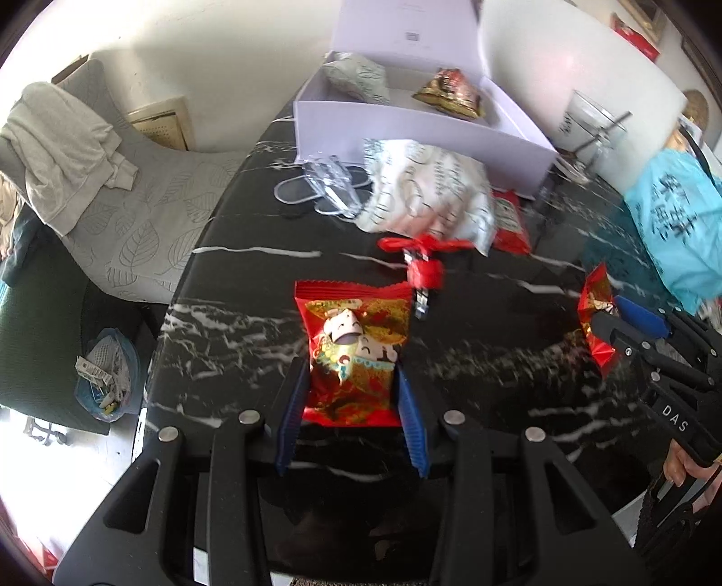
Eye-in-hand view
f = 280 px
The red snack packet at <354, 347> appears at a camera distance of eleven centimetres.
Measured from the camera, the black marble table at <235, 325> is fourteen centimetres away.
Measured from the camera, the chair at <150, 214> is fifty-two centimetres away.
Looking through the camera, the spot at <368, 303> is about twelve centimetres away.
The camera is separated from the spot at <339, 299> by twelve centimetres.
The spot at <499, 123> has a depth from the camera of twenty-seven centimetres.
